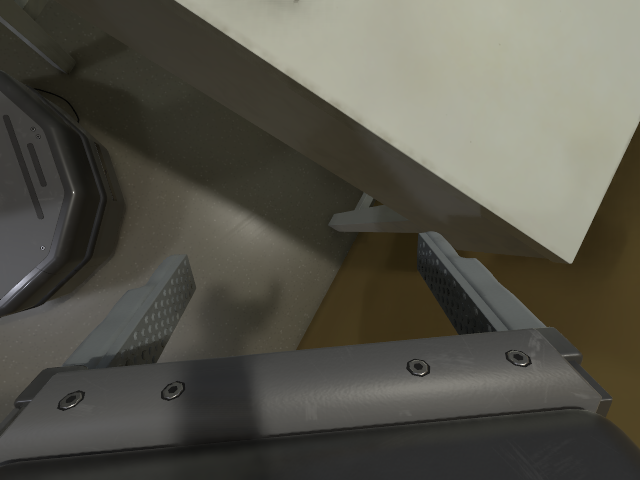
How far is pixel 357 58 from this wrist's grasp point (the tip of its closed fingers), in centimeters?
16.9

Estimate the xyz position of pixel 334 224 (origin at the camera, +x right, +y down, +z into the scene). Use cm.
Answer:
(4.1, -4.3, 92.4)

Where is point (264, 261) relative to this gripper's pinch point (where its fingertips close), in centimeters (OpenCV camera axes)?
(-15.5, 5.2, 80.3)

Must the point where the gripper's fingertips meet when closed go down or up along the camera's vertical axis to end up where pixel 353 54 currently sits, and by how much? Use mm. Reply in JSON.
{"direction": "up", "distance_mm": 147}

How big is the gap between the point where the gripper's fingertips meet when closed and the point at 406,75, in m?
0.178

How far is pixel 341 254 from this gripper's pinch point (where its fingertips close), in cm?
85.6

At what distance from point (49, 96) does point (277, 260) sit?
0.717 metres

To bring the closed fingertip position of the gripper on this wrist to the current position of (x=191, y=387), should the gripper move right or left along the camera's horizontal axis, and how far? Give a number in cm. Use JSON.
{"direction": "left", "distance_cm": 1.9}

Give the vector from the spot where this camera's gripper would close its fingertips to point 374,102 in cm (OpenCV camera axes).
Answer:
(4.8, -11.3, 8.4)

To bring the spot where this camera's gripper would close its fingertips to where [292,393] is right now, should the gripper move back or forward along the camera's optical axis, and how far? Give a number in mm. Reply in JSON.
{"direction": "back", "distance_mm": 99}

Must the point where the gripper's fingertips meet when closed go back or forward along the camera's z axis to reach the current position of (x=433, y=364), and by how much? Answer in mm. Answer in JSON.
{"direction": "back", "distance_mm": 95}

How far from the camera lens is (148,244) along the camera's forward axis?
0.899 metres

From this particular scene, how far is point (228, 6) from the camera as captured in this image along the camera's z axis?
22.4 centimetres

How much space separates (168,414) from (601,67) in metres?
0.403

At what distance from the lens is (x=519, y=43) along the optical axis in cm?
27.3

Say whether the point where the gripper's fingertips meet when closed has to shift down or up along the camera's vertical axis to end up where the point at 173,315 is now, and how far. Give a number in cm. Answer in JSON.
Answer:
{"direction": "down", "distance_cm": 2.1}

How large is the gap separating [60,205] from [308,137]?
0.562 meters

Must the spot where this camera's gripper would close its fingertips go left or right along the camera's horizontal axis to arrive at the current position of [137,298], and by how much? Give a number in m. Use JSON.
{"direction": "left", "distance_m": 0.061}

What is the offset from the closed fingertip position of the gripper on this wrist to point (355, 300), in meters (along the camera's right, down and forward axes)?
(0.091, 0.132, 0.616)

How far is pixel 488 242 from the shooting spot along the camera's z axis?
35.3 centimetres
